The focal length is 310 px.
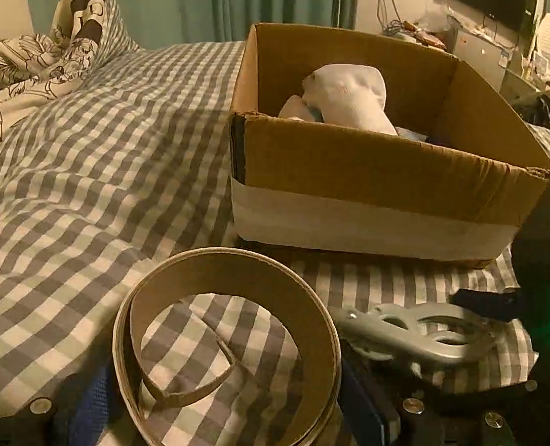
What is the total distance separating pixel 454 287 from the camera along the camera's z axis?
20.9cm

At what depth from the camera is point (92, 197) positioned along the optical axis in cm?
18.9

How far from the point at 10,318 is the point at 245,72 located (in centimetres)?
17.6

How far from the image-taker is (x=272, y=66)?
281 mm

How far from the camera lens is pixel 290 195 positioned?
166mm

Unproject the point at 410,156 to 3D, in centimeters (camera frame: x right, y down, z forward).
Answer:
(6.7, -3.3, 14.0)

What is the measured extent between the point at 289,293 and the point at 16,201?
7.42 inches

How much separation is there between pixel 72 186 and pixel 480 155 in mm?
341

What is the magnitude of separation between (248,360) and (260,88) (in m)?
0.257

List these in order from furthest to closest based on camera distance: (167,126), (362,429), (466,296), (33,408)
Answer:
(167,126) → (466,296) → (362,429) → (33,408)

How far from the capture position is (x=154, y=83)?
373 mm

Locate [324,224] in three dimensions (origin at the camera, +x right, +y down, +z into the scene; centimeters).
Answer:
(2.9, 0.0, 18.1)

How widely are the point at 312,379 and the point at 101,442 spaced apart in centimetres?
8.4

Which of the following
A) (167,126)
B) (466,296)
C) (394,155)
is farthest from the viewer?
(167,126)

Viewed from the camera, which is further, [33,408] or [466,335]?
[466,335]

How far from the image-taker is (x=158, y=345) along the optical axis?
0.114 m

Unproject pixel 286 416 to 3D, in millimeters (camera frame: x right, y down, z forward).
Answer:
(8, 92, 129)

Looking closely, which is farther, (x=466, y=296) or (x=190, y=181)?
(x=190, y=181)

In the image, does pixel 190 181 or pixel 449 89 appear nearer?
pixel 190 181

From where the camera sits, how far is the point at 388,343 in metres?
0.167

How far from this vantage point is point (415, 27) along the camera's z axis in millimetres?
1488

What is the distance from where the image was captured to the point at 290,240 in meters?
0.195

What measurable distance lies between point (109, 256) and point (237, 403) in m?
0.096
